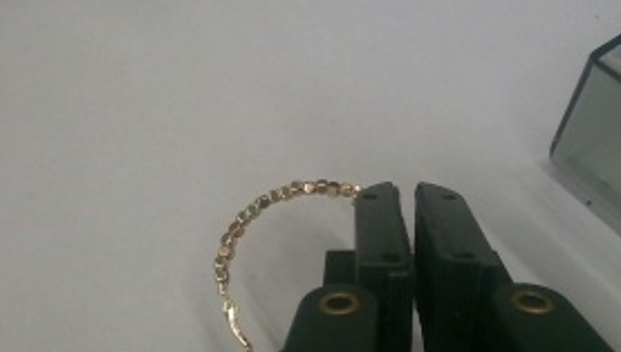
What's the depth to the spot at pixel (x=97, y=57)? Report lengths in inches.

7.2 in

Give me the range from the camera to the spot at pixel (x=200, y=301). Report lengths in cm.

12.5 cm

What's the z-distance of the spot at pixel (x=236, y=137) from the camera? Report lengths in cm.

15.5 cm

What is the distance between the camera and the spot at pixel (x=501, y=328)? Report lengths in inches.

2.4 in

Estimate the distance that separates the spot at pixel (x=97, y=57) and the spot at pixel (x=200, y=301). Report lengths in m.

0.105 m

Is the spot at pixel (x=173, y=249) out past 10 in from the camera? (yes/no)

no

